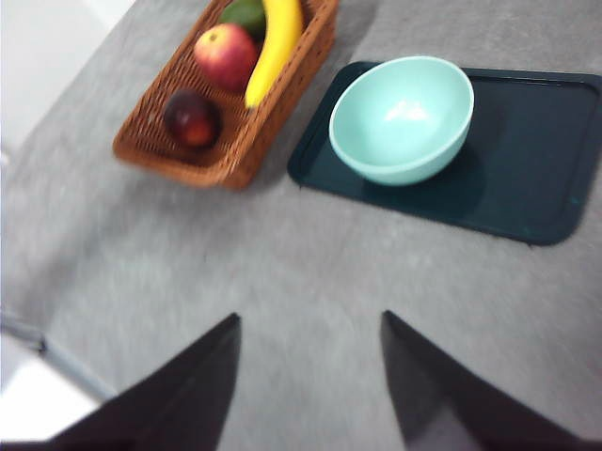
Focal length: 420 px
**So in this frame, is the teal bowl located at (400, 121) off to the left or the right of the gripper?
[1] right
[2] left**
1

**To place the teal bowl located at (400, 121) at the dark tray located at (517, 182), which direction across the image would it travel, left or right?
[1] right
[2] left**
1

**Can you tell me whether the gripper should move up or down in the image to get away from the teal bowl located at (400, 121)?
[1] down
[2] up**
1

